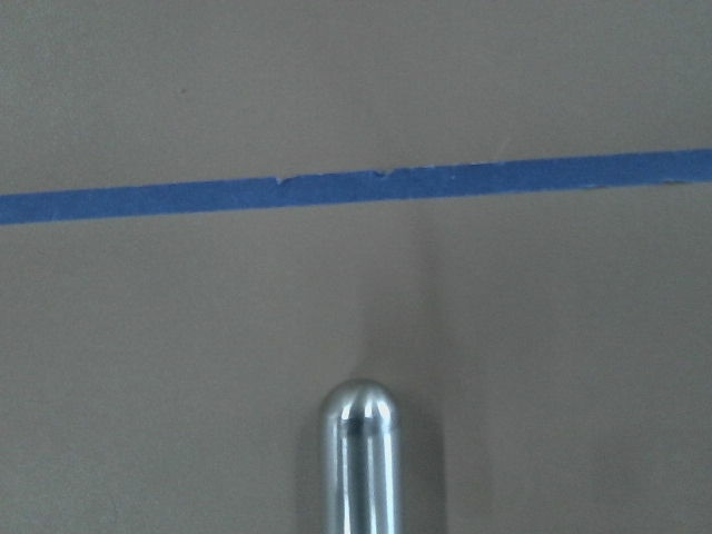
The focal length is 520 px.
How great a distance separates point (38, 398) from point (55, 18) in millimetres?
127

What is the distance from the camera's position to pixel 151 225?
0.169m

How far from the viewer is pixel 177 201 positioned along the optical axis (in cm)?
16.8

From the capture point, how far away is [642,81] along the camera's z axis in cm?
15.5

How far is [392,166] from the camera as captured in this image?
162mm

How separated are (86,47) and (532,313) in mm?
167

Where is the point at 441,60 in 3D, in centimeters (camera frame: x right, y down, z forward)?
(2.6, -6.5, 16.0)

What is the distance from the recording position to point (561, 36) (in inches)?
6.16

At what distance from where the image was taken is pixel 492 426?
16.3 cm

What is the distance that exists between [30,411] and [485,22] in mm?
196

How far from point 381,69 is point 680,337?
0.406 ft

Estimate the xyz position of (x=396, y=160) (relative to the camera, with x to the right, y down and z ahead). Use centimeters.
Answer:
(1.3, -3.4, 16.2)

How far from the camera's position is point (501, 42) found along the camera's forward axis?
6.21 inches

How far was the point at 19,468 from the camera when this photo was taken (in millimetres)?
177

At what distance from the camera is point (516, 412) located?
0.534 ft

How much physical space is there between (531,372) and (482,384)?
1.6 centimetres

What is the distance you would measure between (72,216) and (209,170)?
4.9cm

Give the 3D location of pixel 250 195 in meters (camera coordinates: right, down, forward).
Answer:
(-0.034, -0.024, 0.166)
